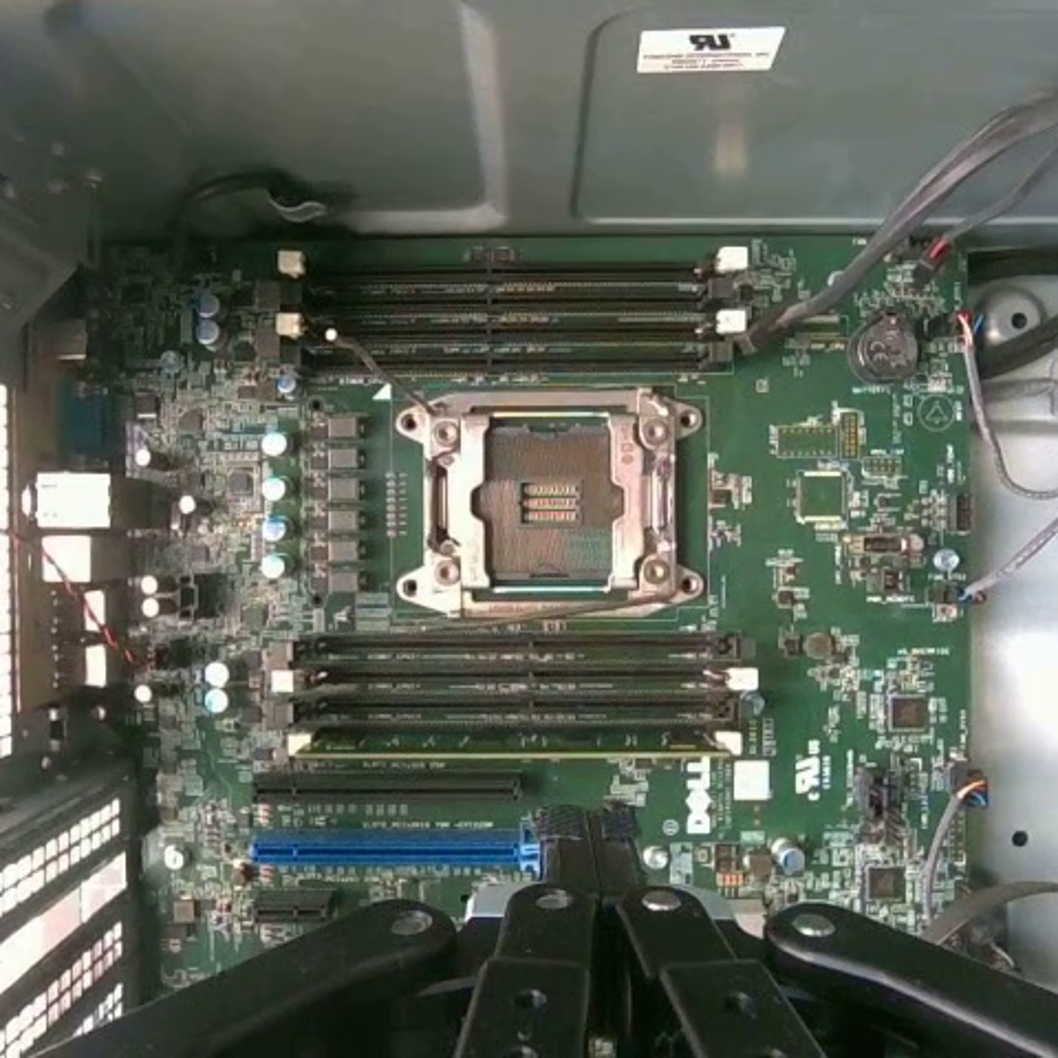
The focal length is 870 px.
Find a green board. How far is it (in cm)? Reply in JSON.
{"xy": [823, 512], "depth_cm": 29.8}
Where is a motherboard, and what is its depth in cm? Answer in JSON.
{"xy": [514, 545], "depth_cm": 29.5}
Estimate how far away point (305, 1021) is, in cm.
8.6
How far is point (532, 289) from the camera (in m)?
0.297
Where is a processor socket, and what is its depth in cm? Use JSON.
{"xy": [547, 483], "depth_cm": 29.6}
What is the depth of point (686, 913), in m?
0.103
